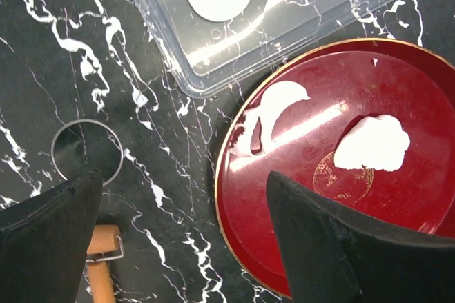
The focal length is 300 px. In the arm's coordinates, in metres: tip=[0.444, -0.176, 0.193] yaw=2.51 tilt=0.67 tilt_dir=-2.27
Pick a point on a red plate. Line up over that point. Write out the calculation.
Red plate: pixel (374, 76)
Where the gripper would land: (175, 122)
Gap right in the image ≈ 0.212 m
Gap up in the image ≈ 0.050 m
Image right, in the arm's axes = (cos(yaw), sin(yaw)) = (cos(2.51), sin(2.51)) = (-0.807, 0.590)
Image up, in the arm's axes = (-sin(yaw), cos(yaw)) = (-0.590, -0.807)
Move = gap right × image right + gap up × image up = 0.212 × (-0.807, 0.590) + 0.050 × (-0.590, -0.807) = (-0.201, 0.085) m
Target = tip + move = (0.444, -0.176) + (-0.201, 0.085) = (0.243, -0.091) m
Length of the move = √((-0.201)² + 0.085²) = 0.218 m
Lined up before the move (within 0.02 m)? 0.218 ≥ 0.02, so no
